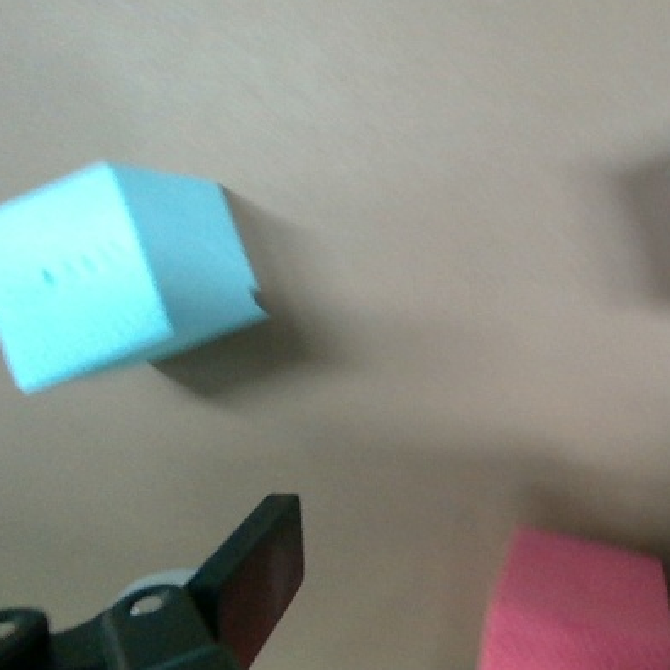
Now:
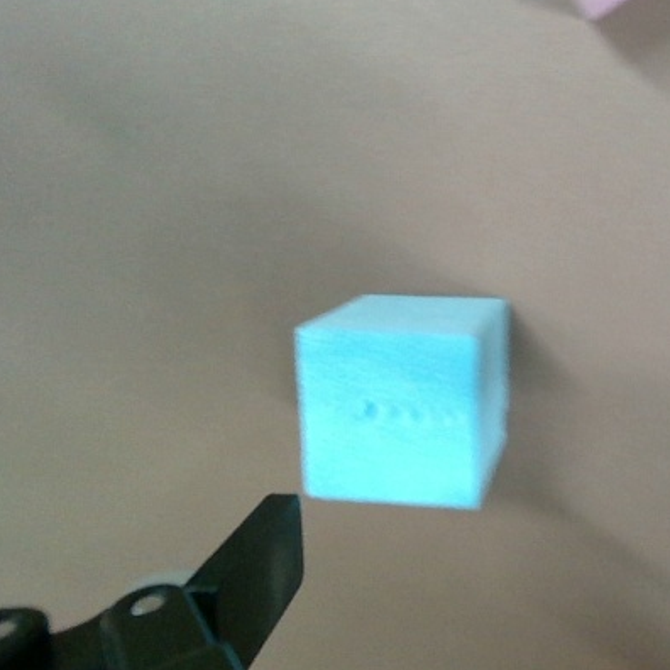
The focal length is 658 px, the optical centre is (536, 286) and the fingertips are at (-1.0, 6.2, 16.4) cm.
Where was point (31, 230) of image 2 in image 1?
out of view
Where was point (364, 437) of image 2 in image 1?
[50, 306]
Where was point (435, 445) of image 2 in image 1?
[115, 285]
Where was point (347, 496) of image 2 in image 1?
[51, 376]
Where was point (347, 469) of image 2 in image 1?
[43, 345]
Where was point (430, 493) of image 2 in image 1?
[122, 337]
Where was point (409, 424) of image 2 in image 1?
[85, 275]
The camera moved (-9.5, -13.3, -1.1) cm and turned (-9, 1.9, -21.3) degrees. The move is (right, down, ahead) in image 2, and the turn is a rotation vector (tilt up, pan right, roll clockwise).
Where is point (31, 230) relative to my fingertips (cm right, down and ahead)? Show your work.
In image 1: out of view, so can't triangulate
Depth ≈ 27.6 cm
Right of the camera ≈ -21.5 cm
Down from the camera ≈ -2.4 cm
Offset = (right, down, depth) − fingertips = (-21.5, -2.4, 27.6) − (-1.0, 6.2, 16.4) = (-20.5, -8.6, 11.2) cm
Between the fingers? no
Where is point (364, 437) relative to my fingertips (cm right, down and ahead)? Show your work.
In image 1: (50, 306)
Lens distortion: small
With the camera's turn undone = (50, 306) rotated by (9, -1.9, 21.3) degrees = (48, 11)
Disparity in y = 11 − 437 = -426 px
Pixels from centre = 11 − 286 = -275 px
Depth = (focal length × move down − pixels from centre × move ahead) / disparity = (658 × (-13.3) − (-275) × (-1.1)) / (-426) = (-8751.4 − 302.5) / (-426) = -9053.9 / (-426) = 21.3 cm
Right of the camera = (x − centre x) × depth / focal length = (364 − 536) × 21.3 / 658 = -5.6 cm
Down from the camera = (y − centre y) × depth / focal length = (437 − 286) × 21.3 / 658 = 4.9 cm
Offset = (right, down, depth) − fingertips = (-5.6, 4.9, 21.3) − (-1.0, 6.2, 16.4) = (-4.6, -1.3, 4.9) cm
Between the fingers? no
